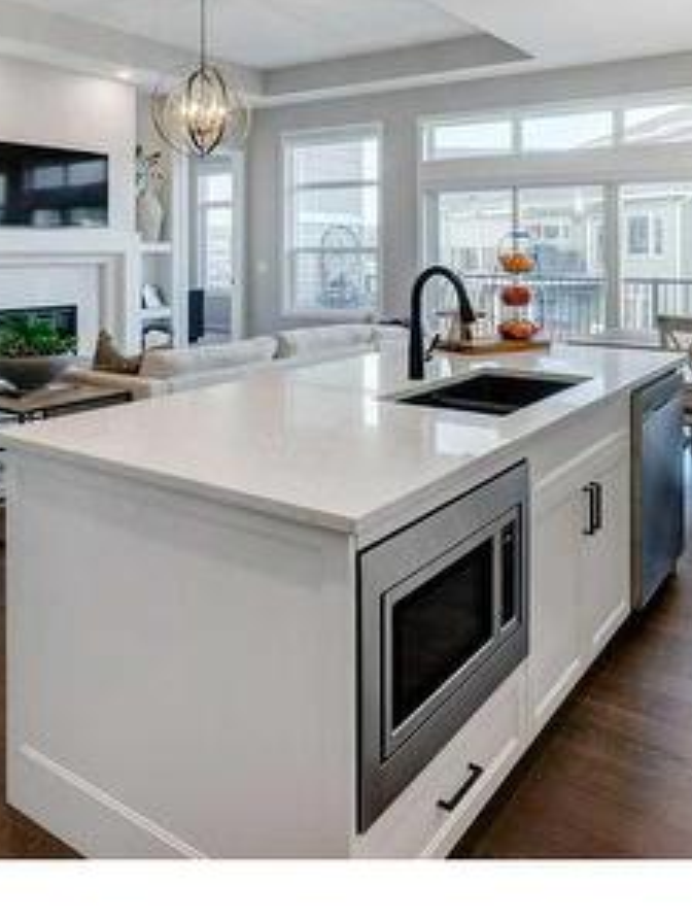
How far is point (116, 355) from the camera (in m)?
4.234
